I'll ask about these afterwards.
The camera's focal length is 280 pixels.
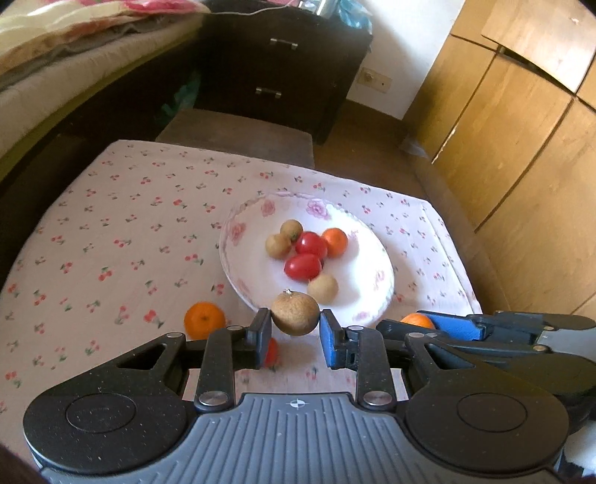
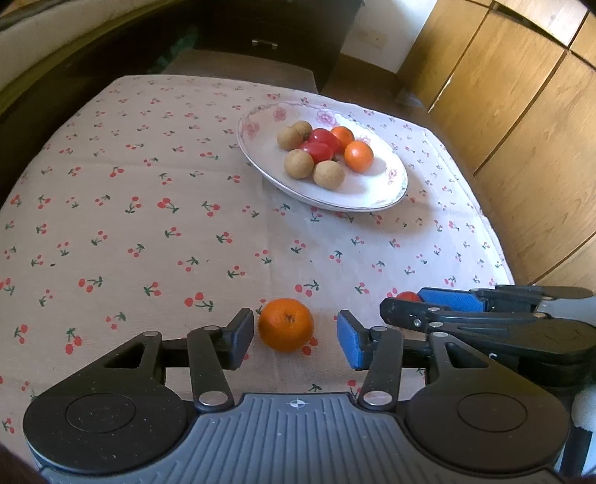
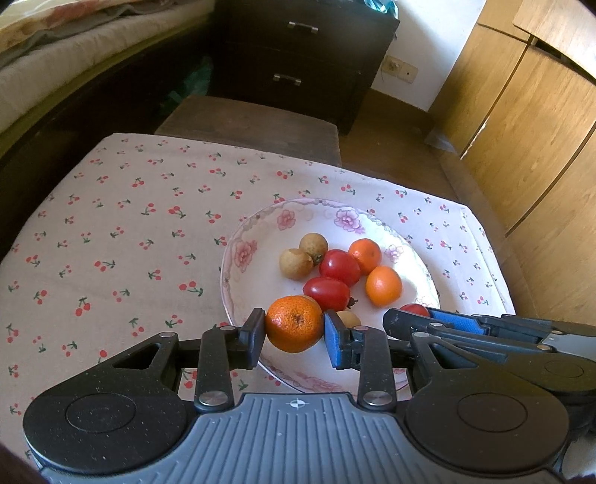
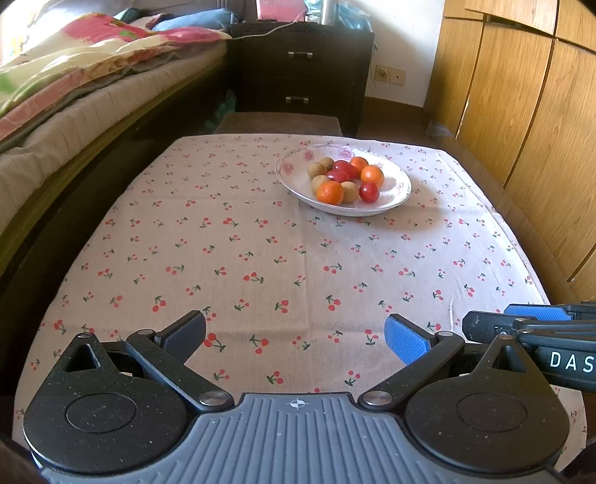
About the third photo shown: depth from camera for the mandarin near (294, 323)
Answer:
approx. 5.5 inches
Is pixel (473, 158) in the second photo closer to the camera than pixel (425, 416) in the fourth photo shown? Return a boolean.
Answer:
false
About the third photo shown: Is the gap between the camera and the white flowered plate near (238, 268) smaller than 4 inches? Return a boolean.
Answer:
false
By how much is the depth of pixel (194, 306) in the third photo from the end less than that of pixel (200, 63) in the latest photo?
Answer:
17.6 inches
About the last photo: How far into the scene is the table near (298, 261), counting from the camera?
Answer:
approx. 11.2 inches
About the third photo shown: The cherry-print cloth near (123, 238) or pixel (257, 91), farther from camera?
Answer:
pixel (257, 91)
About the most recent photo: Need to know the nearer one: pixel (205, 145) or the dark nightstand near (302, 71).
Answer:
pixel (205, 145)
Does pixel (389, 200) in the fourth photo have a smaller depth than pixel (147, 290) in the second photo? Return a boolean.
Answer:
false
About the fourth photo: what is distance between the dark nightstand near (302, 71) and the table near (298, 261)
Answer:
approx. 38.2 inches
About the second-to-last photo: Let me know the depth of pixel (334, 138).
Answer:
approx. 17.0 inches
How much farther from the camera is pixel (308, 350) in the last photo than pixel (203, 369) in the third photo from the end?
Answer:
5.6 inches
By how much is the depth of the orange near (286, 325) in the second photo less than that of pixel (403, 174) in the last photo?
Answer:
8.6 inches
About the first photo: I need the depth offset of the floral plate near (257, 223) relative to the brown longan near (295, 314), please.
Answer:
approx. 6.3 inches
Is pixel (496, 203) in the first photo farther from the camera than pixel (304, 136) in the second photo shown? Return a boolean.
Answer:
true
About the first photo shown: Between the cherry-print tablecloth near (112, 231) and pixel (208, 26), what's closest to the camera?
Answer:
the cherry-print tablecloth near (112, 231)
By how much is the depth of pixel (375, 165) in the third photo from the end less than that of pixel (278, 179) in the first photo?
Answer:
3.3 inches
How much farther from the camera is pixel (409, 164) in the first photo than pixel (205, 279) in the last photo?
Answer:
38.7 inches
